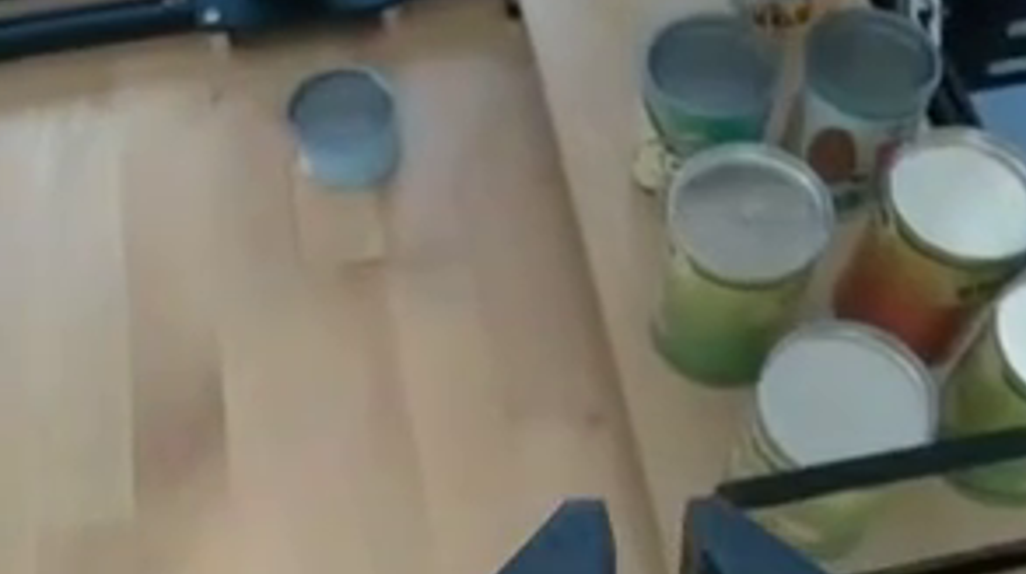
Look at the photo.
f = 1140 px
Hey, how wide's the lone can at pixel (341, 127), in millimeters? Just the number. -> 59
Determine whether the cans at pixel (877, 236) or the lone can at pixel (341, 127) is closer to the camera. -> cans
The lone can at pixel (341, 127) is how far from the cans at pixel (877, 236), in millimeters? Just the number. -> 303
